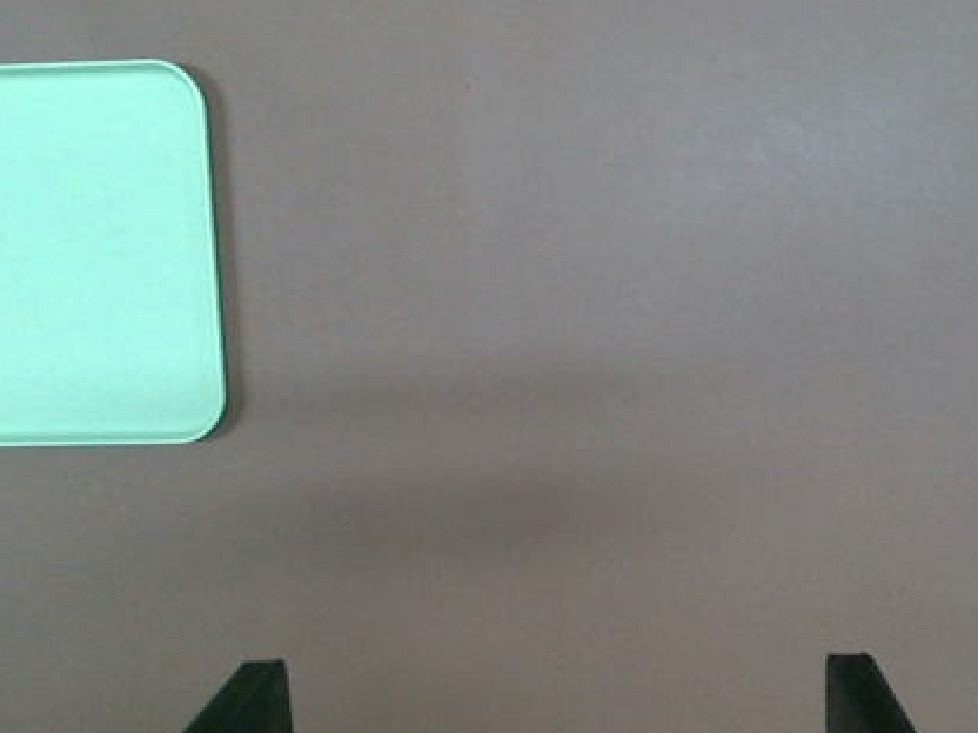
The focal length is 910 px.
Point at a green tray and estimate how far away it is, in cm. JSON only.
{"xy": [41, 306], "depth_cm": 63.9}
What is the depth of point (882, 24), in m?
0.600
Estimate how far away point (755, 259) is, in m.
0.619
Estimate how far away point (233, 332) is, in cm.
63.8
